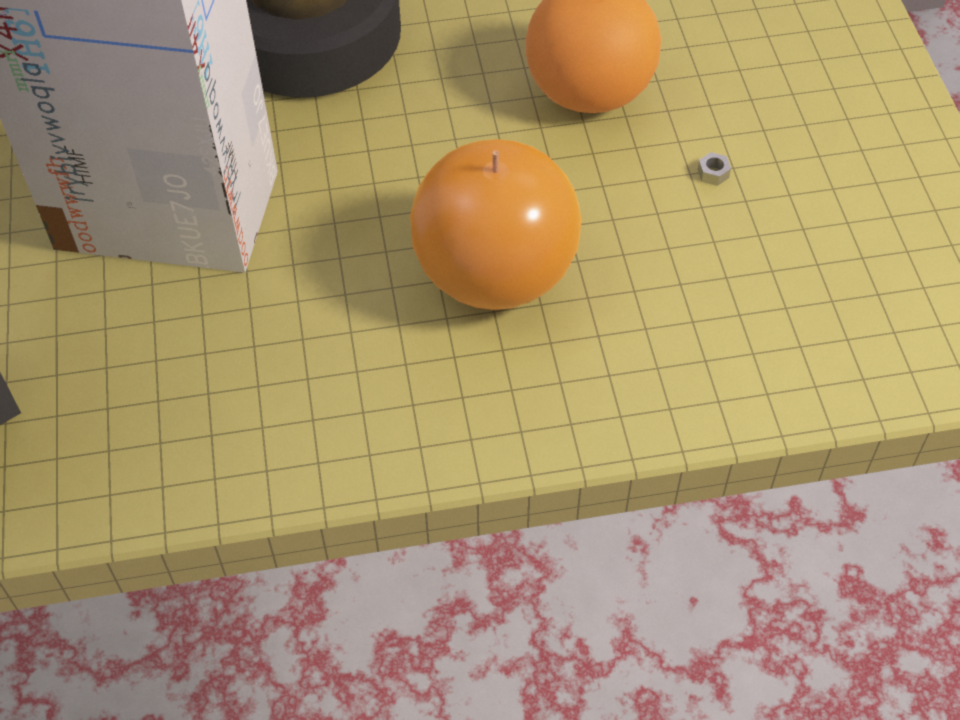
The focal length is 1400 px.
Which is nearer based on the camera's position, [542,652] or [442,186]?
[442,186]

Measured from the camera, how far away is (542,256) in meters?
0.552

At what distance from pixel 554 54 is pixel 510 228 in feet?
0.381

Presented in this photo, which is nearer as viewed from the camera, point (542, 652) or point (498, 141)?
point (498, 141)

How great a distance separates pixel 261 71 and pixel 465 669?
87.3 cm

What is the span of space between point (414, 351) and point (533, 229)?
7.6cm

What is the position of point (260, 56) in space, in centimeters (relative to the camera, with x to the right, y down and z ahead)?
(-10.1, -13.9, 64.5)

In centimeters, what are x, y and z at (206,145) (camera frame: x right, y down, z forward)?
(-10.6, -8.3, 54.2)

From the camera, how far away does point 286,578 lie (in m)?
1.459

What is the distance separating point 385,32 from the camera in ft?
2.162

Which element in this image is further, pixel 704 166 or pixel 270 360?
pixel 704 166

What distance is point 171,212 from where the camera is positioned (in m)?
0.579

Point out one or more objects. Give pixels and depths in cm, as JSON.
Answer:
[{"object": "nut", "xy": [714, 163], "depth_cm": 63.6}]

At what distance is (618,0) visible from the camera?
2.037ft

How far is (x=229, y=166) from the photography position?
56.3cm

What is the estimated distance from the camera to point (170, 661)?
140.8 centimetres

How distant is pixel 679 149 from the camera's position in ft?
2.118

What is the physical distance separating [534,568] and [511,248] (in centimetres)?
95.5
